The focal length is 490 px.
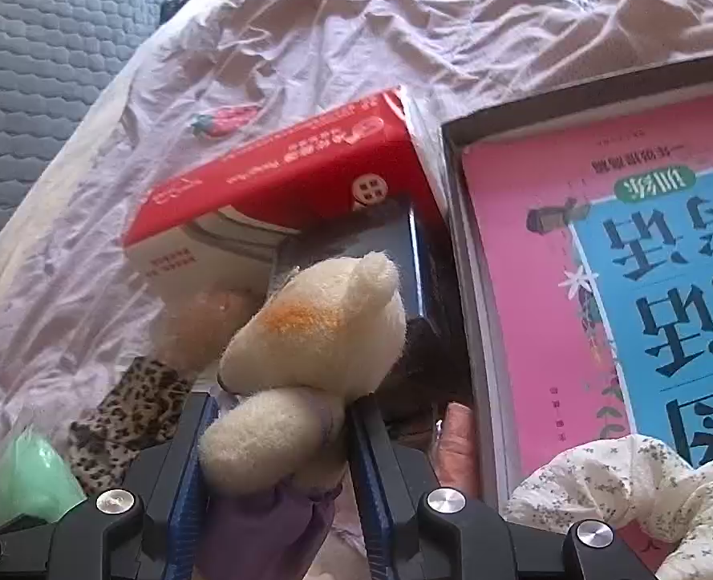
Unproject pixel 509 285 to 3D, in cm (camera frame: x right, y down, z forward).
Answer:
(7.4, -0.2, 23.3)

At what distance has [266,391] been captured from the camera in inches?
4.28

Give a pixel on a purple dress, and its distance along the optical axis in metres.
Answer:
[263,540], 0.094 metres

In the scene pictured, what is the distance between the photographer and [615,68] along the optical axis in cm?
28.7

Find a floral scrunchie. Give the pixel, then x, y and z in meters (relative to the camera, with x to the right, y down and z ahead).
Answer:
(665, 492), at (0.104, 0.065, 0.130)

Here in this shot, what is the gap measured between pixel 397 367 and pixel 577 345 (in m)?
0.08

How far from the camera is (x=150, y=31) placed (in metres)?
1.10

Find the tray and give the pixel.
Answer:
[471,291]

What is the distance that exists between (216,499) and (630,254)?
211mm

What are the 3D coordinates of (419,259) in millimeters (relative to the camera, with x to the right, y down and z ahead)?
(25, -12, 196)

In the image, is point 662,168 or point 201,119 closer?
point 662,168

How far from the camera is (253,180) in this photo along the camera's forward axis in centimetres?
24.5

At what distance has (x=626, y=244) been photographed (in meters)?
0.22

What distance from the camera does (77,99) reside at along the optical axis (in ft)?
2.74

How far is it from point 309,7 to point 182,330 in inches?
19.88

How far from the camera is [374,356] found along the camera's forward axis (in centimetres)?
10.7

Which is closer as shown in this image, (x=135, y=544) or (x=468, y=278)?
(x=135, y=544)

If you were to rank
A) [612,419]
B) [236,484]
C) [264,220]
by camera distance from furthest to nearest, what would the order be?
[264,220] > [612,419] > [236,484]

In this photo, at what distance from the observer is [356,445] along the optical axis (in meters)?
0.10

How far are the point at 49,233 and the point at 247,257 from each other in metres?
0.40

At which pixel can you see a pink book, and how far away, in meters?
(697, 292), 0.188 meters
